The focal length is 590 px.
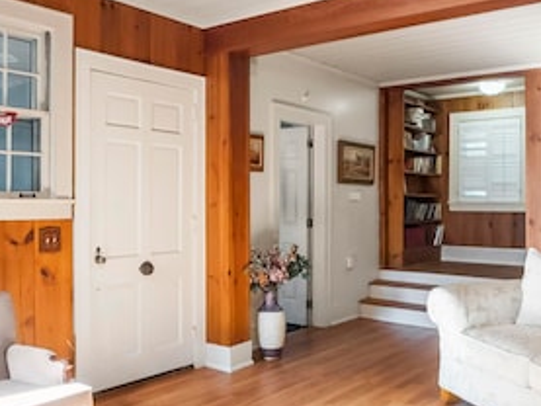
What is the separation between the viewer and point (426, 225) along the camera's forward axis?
7680 millimetres

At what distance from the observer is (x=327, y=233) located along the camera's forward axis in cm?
555

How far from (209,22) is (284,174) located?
75.4 inches

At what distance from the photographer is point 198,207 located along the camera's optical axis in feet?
14.0

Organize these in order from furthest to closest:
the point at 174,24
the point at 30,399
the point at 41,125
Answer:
the point at 174,24
the point at 41,125
the point at 30,399

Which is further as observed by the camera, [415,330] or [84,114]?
[415,330]

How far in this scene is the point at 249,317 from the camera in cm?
445

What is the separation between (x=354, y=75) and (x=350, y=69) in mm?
232

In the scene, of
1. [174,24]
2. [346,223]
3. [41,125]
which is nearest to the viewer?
[41,125]

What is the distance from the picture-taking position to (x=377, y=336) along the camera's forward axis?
203 inches

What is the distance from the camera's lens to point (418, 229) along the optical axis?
24.8ft

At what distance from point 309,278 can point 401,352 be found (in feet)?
3.99

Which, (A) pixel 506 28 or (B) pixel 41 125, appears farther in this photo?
(A) pixel 506 28

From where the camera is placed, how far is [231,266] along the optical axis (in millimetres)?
4252

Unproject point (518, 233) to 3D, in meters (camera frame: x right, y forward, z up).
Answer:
(3.11, 7.37, -0.38)

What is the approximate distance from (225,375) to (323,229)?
6.24ft

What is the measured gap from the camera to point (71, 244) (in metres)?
3.47

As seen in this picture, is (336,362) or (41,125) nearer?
(41,125)

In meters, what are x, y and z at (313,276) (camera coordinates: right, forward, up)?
(0.41, 5.54, -0.69)

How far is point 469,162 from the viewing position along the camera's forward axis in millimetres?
7652

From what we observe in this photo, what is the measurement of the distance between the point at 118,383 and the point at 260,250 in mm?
1612

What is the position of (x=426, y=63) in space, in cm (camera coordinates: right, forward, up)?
(143, 538, 128)

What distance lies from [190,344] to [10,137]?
6.19 feet
